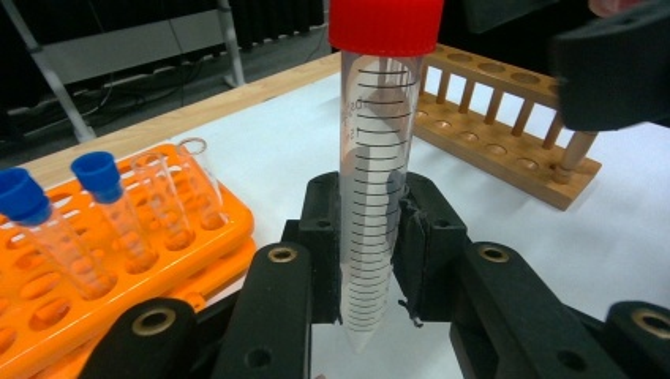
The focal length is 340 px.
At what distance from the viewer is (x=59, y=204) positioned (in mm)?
229

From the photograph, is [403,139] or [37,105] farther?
[37,105]

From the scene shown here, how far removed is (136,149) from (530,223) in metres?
0.405

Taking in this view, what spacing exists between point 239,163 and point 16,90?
77.06 inches

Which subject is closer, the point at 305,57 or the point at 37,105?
the point at 37,105

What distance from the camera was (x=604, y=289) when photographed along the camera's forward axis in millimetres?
228

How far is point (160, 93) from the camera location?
1807 millimetres

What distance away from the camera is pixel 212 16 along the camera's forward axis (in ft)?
5.225

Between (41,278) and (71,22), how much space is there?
5.920ft

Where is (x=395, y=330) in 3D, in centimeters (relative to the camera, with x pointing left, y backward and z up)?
(-3.7, -20.8, -8.5)

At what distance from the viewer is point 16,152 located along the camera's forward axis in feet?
4.704

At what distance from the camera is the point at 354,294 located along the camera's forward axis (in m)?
0.098

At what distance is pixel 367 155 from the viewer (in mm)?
69

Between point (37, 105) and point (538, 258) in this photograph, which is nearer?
point (538, 258)

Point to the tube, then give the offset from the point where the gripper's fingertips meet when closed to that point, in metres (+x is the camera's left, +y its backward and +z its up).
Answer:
[376,158], offset (0.001, 0.045, 0.014)

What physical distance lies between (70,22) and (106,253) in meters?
1.803

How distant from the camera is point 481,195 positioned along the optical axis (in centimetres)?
29.7

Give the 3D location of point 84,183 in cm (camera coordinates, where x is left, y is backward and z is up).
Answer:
(10.6, -14.4, 0.3)
